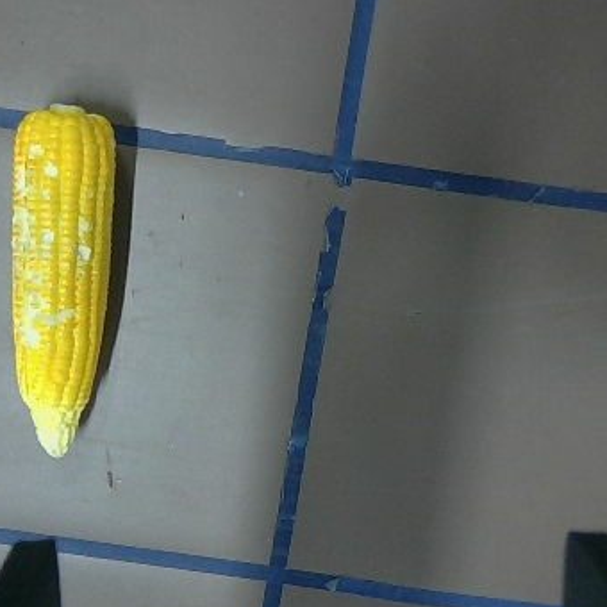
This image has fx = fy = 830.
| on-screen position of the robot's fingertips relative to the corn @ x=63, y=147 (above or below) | below |
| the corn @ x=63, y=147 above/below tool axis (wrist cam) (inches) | up: 3 |
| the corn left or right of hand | left |
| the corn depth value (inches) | 15 |
